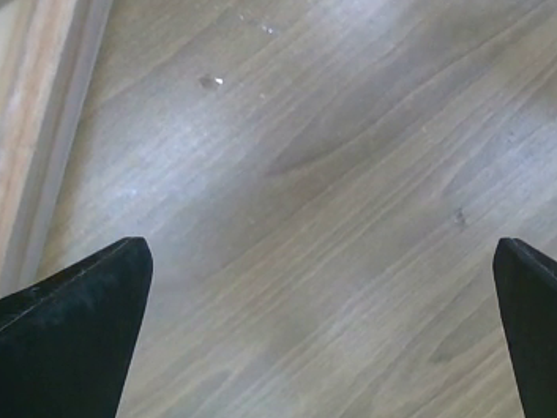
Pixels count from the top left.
camera range to pixel [426, 44] (m): 0.32
pixel [483, 37] → pixel [344, 117] length (m): 0.09
pixel [90, 235] to pixel [139, 253] dist (m): 0.19
distance camera to pixel [261, 109] (m): 0.32
pixel [344, 117] z distance from camera (m): 0.33
closer to camera (pixel [519, 95] vs pixel [139, 253]): pixel [139, 253]
